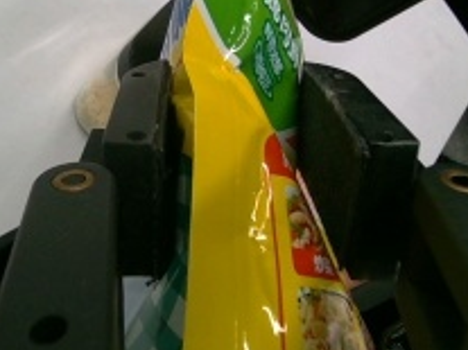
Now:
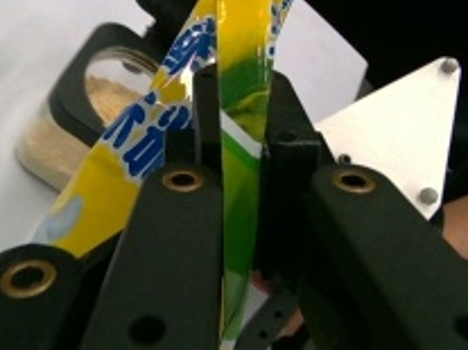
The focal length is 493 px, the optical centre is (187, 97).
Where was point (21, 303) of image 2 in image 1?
on the gripper
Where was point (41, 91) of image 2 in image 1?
[115, 41]
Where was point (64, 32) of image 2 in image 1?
out of view
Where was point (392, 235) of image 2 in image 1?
on the gripper
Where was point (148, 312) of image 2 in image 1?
on the gripper
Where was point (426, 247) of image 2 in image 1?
on the gripper
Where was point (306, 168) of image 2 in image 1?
on the gripper
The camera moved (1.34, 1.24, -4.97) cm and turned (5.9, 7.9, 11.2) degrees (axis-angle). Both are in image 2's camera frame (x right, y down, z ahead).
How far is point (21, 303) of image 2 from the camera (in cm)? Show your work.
Same point in image 1: it moves with the camera, so can't triangulate
Depth ≈ 5.4 cm
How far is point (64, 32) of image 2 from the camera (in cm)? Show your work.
Same point in image 1: out of view, so can't triangulate
Depth ≈ 36.5 cm
